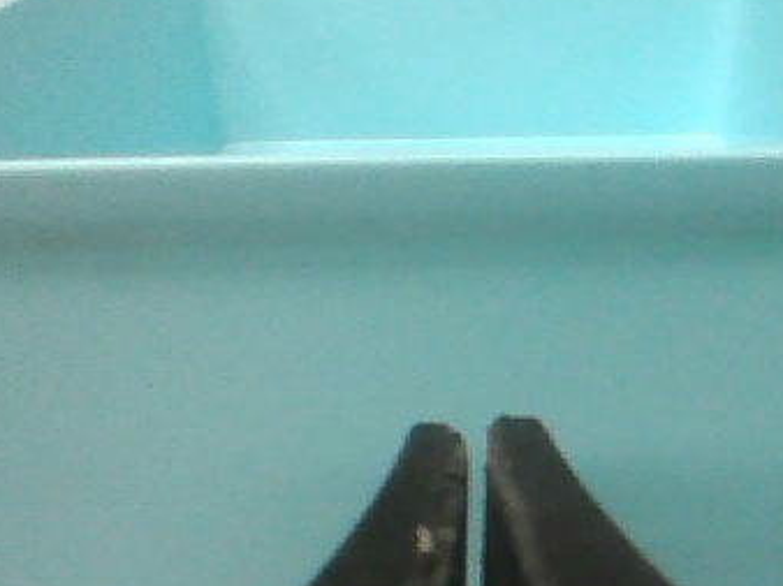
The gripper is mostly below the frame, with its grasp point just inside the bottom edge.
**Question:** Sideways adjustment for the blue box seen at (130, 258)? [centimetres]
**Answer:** left by 5.4 centimetres

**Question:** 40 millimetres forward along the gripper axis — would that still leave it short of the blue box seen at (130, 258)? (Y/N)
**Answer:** Y

